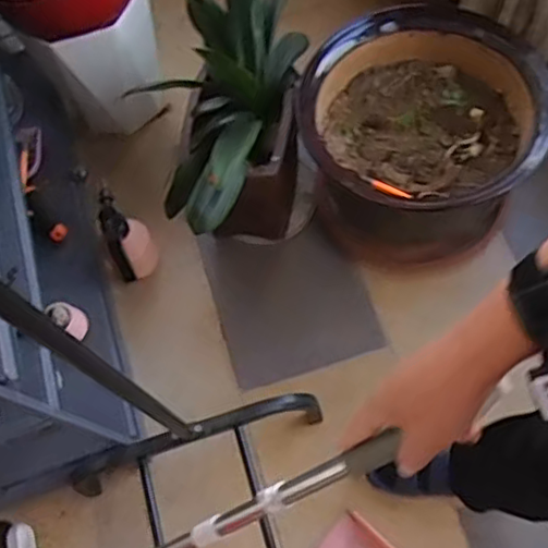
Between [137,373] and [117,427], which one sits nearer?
[117,427]

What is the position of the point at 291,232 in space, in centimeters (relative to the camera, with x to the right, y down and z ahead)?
(3.6, -8.5, 139.6)

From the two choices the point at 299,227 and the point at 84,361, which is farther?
the point at 299,227

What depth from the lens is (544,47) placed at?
141.2 cm

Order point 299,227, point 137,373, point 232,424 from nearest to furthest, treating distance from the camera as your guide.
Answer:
point 232,424 → point 137,373 → point 299,227

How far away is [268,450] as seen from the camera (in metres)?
1.238

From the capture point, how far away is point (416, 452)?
49.2 cm

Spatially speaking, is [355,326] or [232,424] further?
[355,326]

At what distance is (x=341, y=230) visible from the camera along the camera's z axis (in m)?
1.388

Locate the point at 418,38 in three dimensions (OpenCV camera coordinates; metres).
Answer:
(0.265, -0.431, 1.239)

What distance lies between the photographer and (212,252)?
1.306m

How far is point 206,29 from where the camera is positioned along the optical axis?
1.176m

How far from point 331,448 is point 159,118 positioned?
31.75 inches

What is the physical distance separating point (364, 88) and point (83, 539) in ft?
3.177

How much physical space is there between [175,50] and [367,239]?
75.5cm

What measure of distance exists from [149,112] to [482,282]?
798 mm

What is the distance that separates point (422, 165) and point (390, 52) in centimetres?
22.3

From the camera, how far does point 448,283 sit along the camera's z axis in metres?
1.330

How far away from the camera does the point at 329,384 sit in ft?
4.138

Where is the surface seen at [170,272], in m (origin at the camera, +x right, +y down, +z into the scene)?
(-0.203, -0.002, 1.344)

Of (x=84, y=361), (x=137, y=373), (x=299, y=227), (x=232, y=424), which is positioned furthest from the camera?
(x=299, y=227)

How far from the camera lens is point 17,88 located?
1364 mm

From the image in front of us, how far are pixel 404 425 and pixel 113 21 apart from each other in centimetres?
99.2
